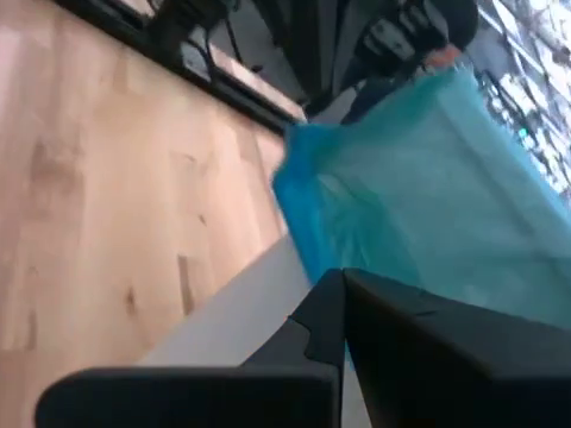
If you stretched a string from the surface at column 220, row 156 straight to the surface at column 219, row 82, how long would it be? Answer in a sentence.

It comes to 6.9 inches.

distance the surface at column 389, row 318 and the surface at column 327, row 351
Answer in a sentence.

They're about 0.6 inches apart.

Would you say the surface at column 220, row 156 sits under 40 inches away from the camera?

Yes.

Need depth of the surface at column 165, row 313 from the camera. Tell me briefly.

13.5 inches, roughly.

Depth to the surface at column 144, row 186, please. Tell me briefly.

Depth: 16.3 inches.

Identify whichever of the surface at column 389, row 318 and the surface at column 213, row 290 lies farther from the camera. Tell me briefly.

Probably the surface at column 213, row 290.

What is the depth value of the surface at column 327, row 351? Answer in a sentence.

I'd estimate 2.5 inches.

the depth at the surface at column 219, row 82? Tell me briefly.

26.0 inches or so.

